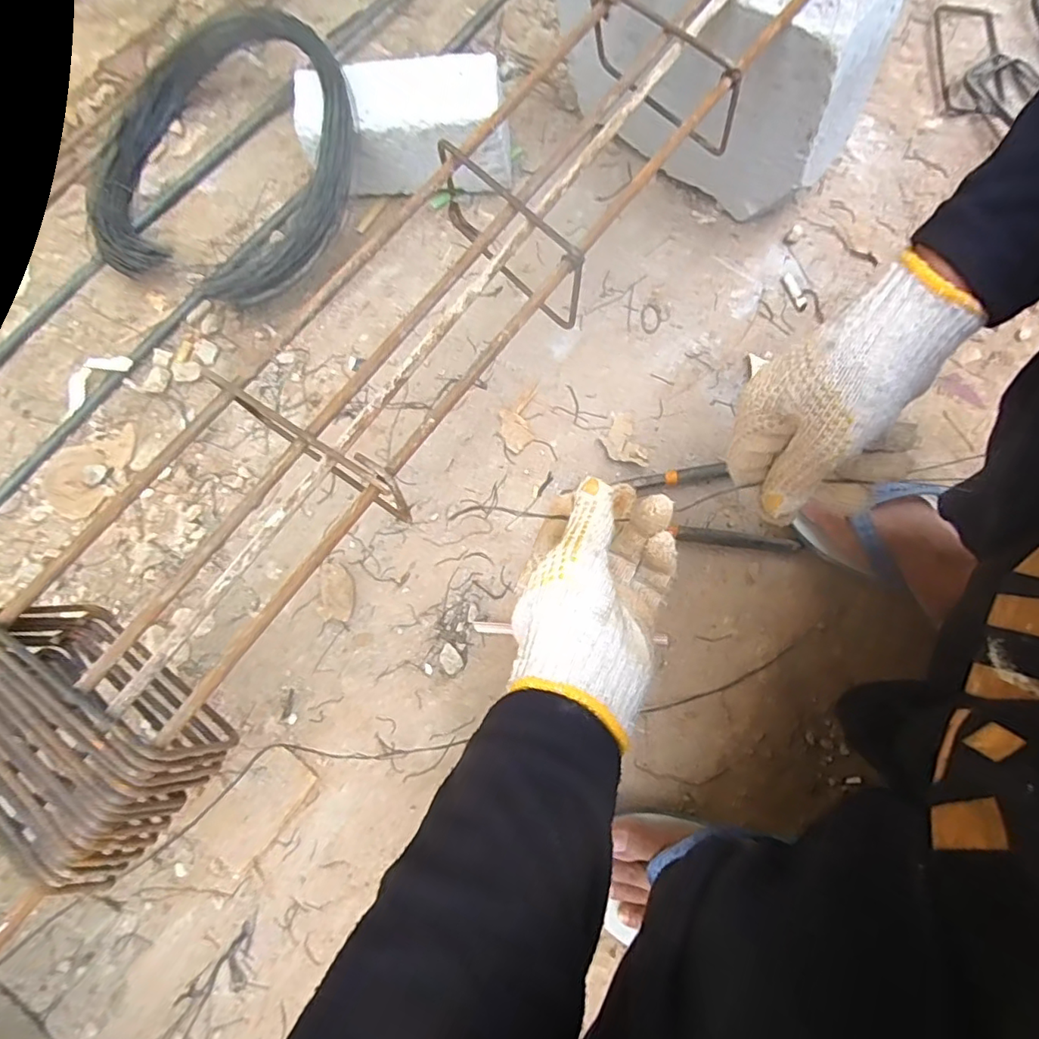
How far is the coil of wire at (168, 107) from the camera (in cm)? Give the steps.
Endpoints: (232, 9), (232, 306)
True span: about 30.5 cm
Apparent span = 306 - 9 = 297 px
Focal length: about 560 px
Depth = focal length * true span / apparent span = 560 * 30.5 / 297 = 57.5 cm
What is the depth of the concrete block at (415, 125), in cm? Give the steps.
Endpoints: (299, 143), (508, 123)
True span: about 21.6 cm
Apparent span = sqrt((508 - 299)^2 + (143 - 123)^2) = 210 px
Depth = focal length * true span / apparent span = 560 * 21.6 / 210 = 57.6 cm
